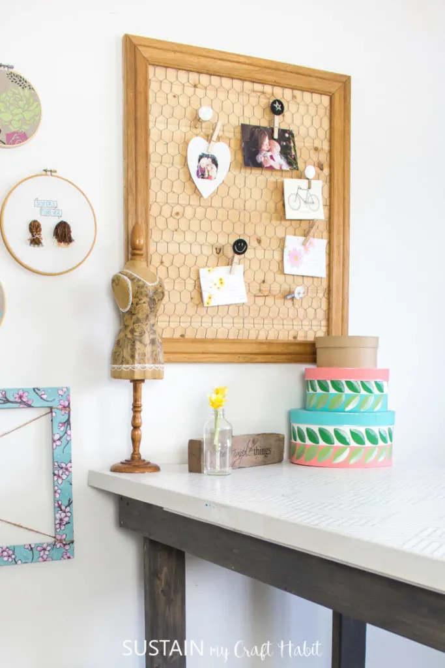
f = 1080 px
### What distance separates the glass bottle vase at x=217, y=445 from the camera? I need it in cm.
230.0 cm

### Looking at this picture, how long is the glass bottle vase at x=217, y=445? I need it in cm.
14.2 cm

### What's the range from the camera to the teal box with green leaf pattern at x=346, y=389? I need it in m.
2.456 m

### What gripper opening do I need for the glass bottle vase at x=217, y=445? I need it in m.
0.058 m

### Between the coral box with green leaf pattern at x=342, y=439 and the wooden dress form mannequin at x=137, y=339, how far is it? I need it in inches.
20.6 in

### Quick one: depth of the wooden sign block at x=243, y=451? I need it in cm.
239.5 cm

